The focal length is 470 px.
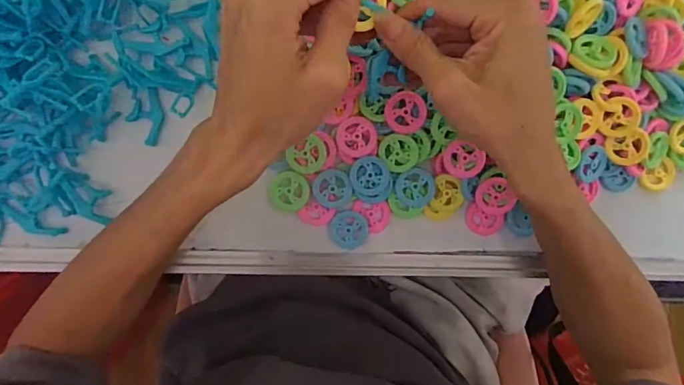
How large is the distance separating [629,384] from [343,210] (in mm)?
238

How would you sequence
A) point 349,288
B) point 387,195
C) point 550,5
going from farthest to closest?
1. point 349,288
2. point 387,195
3. point 550,5

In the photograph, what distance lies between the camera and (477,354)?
0.500m

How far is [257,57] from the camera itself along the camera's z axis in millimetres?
235

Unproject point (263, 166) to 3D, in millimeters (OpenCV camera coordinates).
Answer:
(-44, -15, 266)

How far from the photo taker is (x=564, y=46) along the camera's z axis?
33.2 cm

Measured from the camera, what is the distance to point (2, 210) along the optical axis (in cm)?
34.3

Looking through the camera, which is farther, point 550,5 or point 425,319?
point 425,319

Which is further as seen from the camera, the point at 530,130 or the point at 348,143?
the point at 348,143

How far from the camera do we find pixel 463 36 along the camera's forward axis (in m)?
0.275

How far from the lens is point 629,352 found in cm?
33.5

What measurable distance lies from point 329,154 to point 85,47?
0.610 ft

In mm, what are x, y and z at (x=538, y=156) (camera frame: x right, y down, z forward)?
(108, -20, 259)

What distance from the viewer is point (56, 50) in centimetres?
32.1

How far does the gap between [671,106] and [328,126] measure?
264 millimetres

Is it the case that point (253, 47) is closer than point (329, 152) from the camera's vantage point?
Yes

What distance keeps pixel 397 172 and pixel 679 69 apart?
9.24 inches

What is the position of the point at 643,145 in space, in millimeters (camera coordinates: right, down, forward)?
(227, -35, 356)

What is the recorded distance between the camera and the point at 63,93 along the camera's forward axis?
1.033 feet

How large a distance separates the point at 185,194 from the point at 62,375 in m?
0.140

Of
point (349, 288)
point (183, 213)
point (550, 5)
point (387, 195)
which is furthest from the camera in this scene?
point (349, 288)

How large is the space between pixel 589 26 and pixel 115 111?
348mm

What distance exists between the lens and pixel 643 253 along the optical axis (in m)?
0.400
